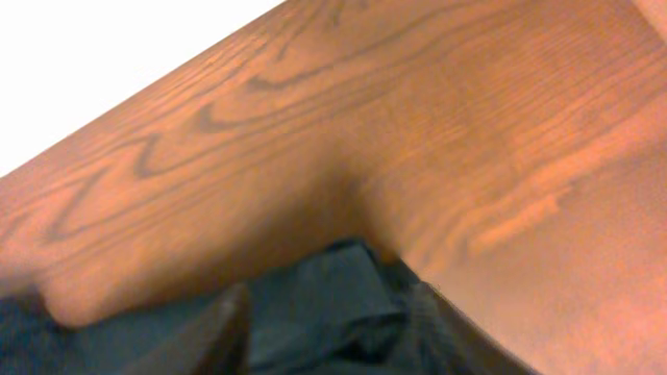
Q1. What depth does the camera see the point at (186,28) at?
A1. 360 mm

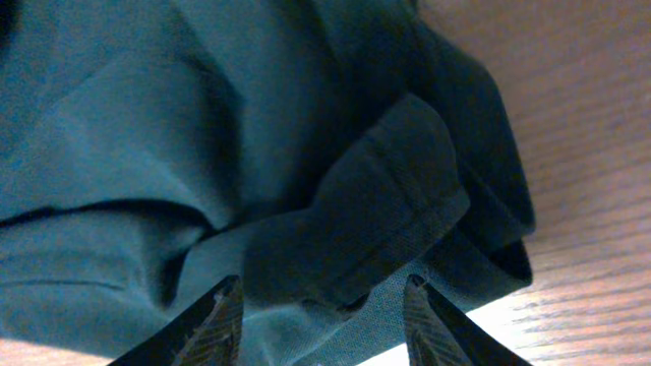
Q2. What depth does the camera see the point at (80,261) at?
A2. 157 mm

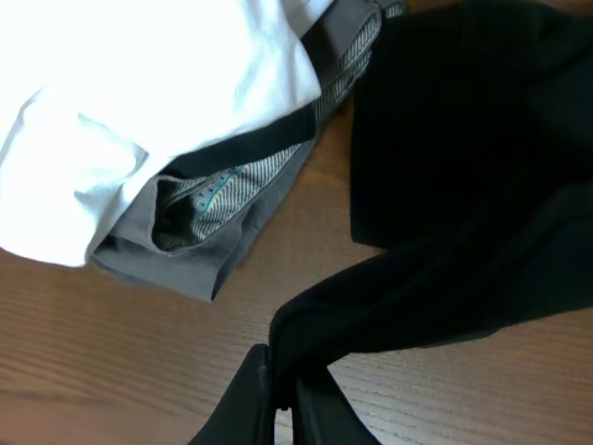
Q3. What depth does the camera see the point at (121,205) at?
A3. 203 mm

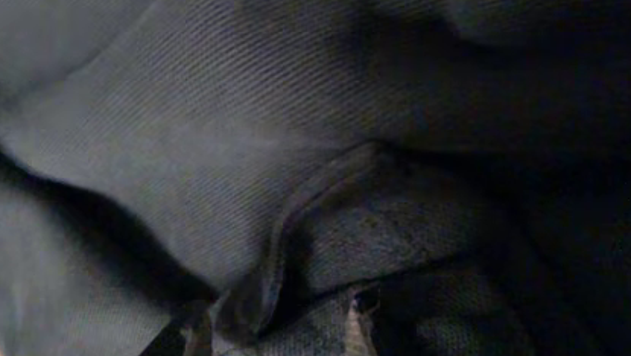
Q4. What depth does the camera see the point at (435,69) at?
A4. 99 mm

